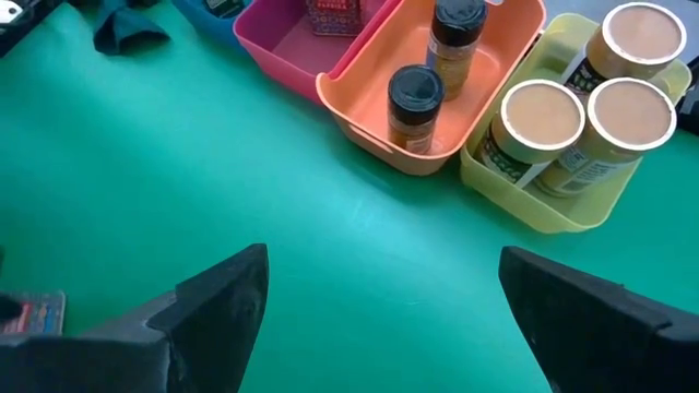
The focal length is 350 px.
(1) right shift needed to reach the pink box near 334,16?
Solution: no
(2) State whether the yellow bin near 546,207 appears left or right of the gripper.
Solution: right
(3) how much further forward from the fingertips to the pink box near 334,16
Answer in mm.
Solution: 349 millimeters
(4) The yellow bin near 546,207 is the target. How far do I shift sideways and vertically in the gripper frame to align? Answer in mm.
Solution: 143 millimeters to the right, then 50 millimeters down
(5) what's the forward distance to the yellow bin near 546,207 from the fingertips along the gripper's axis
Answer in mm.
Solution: 166 millimeters
